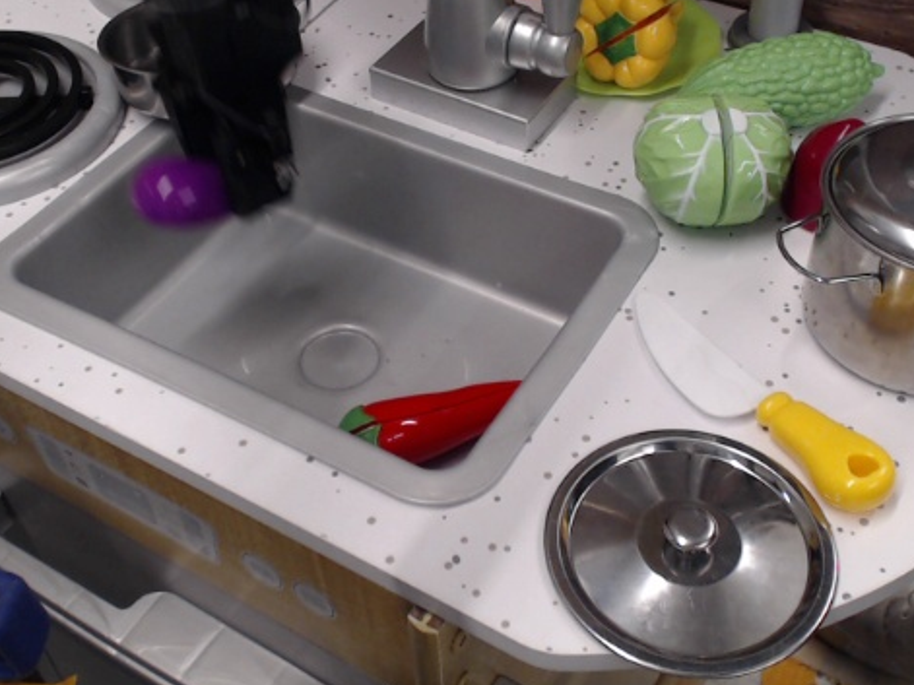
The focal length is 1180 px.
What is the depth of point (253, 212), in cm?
51.1
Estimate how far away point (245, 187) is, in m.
0.49
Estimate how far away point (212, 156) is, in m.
0.54
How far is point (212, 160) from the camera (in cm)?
54.0
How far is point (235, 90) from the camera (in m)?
0.48
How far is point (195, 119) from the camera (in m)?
0.52
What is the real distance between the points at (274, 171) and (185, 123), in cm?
6.8
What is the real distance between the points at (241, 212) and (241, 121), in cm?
4.9
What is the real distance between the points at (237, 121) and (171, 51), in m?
0.04
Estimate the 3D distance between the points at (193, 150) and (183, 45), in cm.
7.1
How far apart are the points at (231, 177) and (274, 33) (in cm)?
6.2
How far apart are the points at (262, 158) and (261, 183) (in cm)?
3.2
